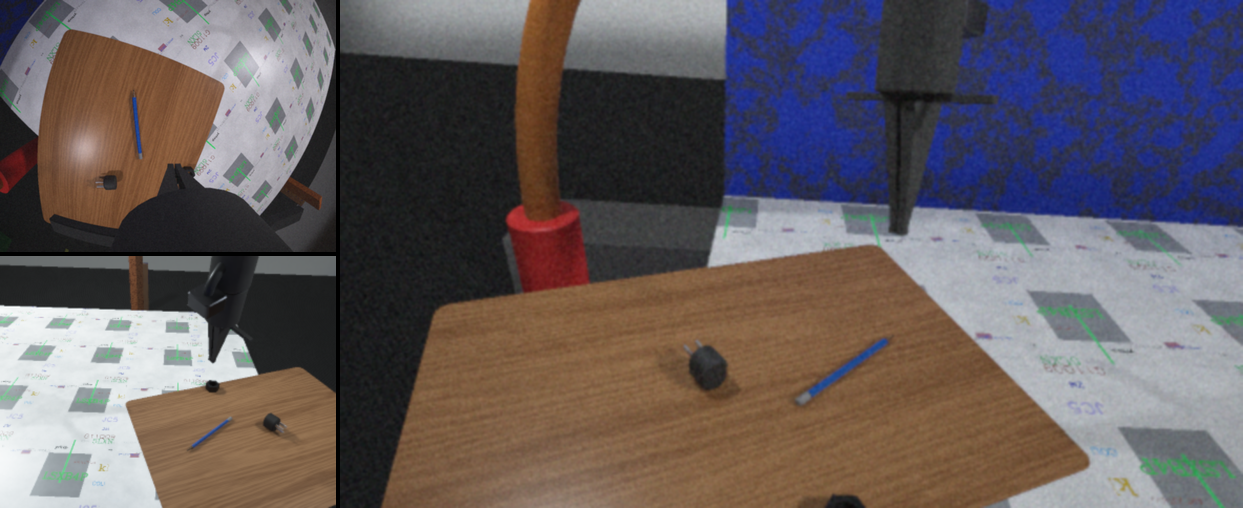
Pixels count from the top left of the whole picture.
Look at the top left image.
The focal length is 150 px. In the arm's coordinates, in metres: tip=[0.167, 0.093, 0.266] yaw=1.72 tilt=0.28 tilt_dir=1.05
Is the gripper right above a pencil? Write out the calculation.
Pencil: at (136, 125)
Spot straight below the gripper: (151, 128)
Offset right in the picture: about -0.030 m
Offset up in the picture: about 0.009 m
Picture right, in the arm's axes = (cos(yaw), sin(yaw)) = (cos(1.72), sin(1.72)) = (-0.149, 0.989)
Picture up, in the arm's axes = (-sin(yaw), cos(yaw)) = (-0.989, -0.149)
Move = offset right * picture right + offset up * picture up = -0.030 * (-0.149, 0.989) + 0.009 * (-0.989, -0.149) = (-0.004, -0.031) m
New position = tip + move = (0.167, 0.093) + (-0.004, -0.031) = (0.163, 0.062) m
Length of the move = sqrt((-0.004)^2 + (-0.031)^2) = 0.031 m
Lined up (within 0.02 m)? 0.031 >= 0.02, so no
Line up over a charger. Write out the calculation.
Charger: at (108, 182)
Spot straight below the gripper: (151, 128)
Offset right in the picture: about -0.098 m
Offset up in the picture: about -0.107 m
Picture right, in the arm's axes = (cos(yaw), sin(yaw)) = (cos(1.72), sin(1.72)) = (-0.149, 0.989)
Picture up, in the arm's axes = (-sin(yaw), cos(yaw)) = (-0.989, -0.149)
Move = offset right * picture right + offset up * picture up = -0.098 * (-0.149, 0.989) + (-0.107) * (-0.989, -0.149) = (0.120, -0.081) m
New position = tip + move = (0.167, 0.093) + (0.120, -0.081) = (0.287, 0.012) m
Length of the move = sqrt(0.120^2 + (-0.081)^2) = 0.145 m
Lined up before the move (within 0.02 m)? 0.145 >= 0.02, so no
